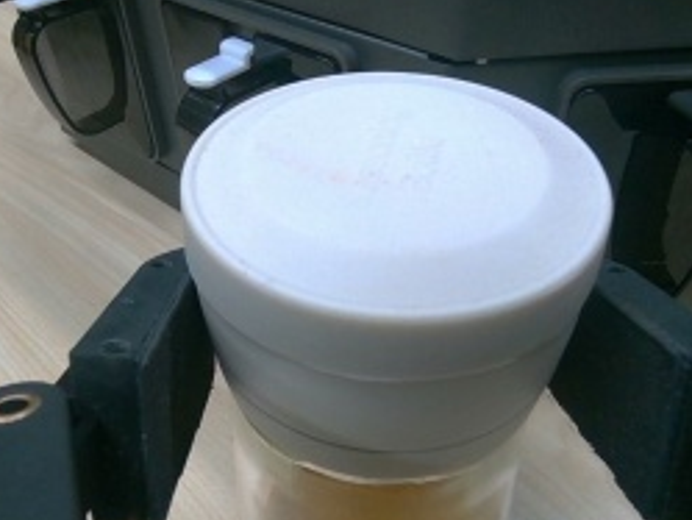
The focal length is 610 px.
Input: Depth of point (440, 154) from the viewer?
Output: ~8.3 centimeters.
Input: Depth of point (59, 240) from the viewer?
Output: ~28.1 centimeters.
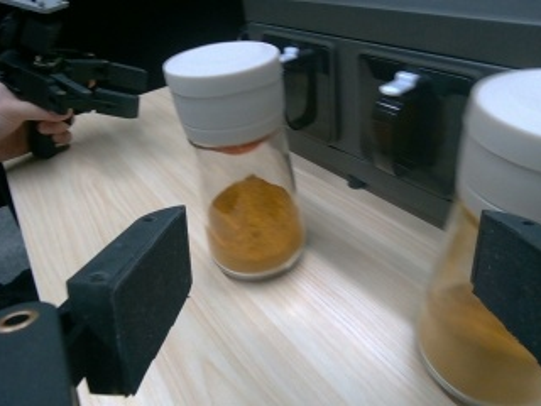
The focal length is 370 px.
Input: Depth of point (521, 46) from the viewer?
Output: ~16.0 centimeters.
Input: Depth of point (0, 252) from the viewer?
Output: ~130.7 centimeters.
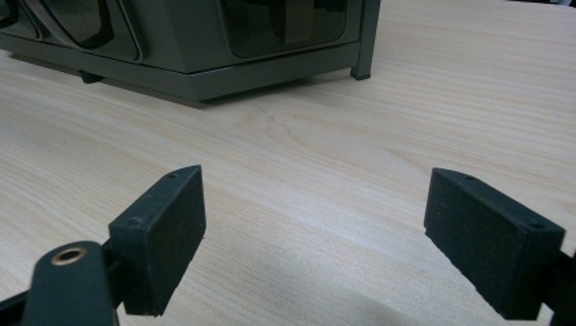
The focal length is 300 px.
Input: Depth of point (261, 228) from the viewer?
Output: ~14.1 centimeters.
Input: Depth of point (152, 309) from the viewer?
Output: ~6.6 centimeters.
